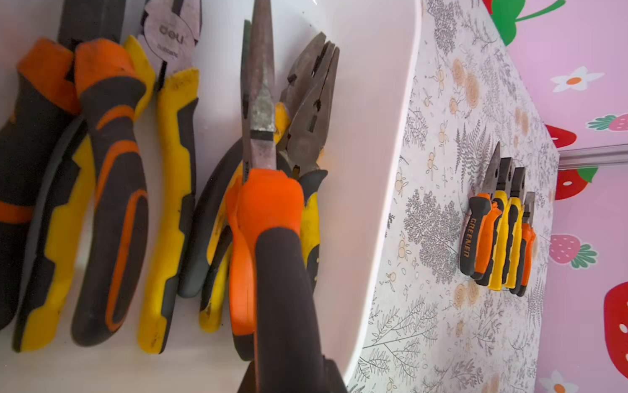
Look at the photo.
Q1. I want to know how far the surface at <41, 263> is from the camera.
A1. 3.7 in

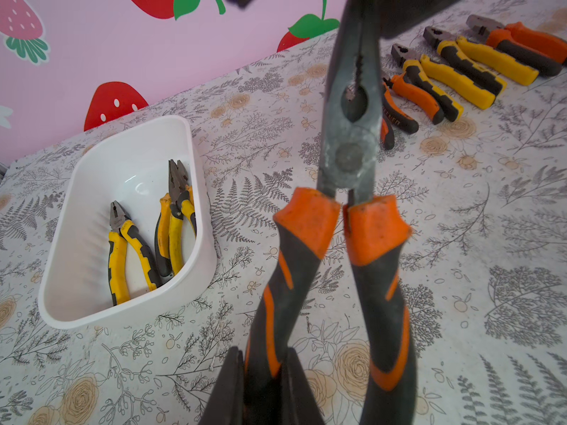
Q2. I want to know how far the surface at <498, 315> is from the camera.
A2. 7.5 in

